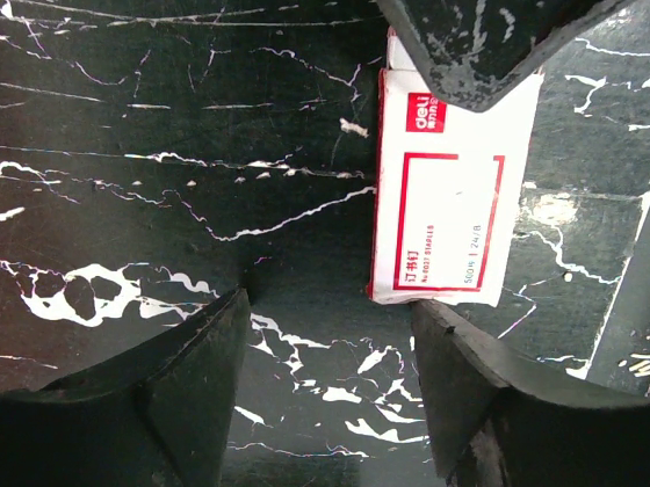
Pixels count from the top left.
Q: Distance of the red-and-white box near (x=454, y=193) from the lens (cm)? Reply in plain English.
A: The red-and-white box near (x=454, y=193) has a depth from the camera of 12 cm.
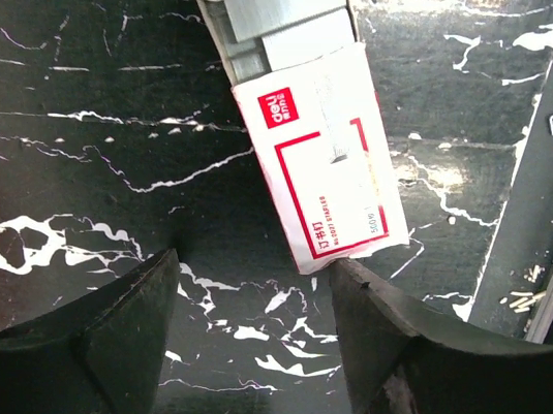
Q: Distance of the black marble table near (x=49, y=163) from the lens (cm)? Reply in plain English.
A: The black marble table near (x=49, y=163) has a depth from the camera of 14 cm.
